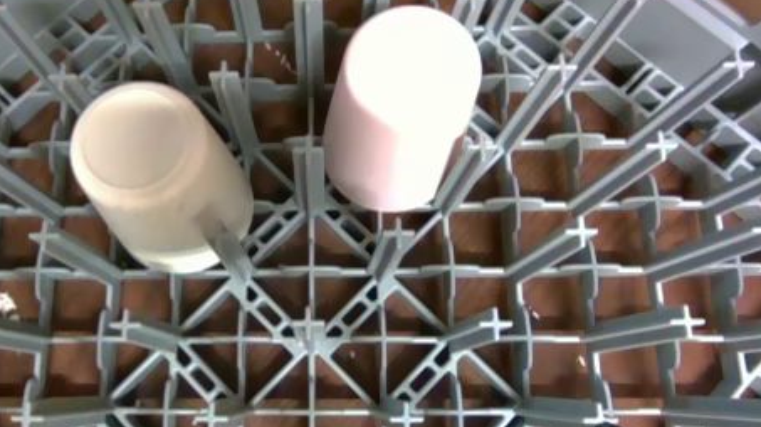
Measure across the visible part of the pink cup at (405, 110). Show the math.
True size ≈ 5.7 cm
Edge pixels: (335, 91), (466, 127)
Size in pixels = √((466 − 335)² + (127 − 91)²) = 136 px
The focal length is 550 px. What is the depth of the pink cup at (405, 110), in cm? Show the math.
Distance = focal length × true size / size in pixels = 550 × 5.7 / 136 = 23.1 cm
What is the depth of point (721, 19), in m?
0.28
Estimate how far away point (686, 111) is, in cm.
27.6
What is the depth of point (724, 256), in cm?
24.3
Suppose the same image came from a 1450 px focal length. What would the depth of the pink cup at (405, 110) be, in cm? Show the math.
Distance = focal length × true size / size in pixels = 1450 × 5.7 / 136 = 60.8 cm
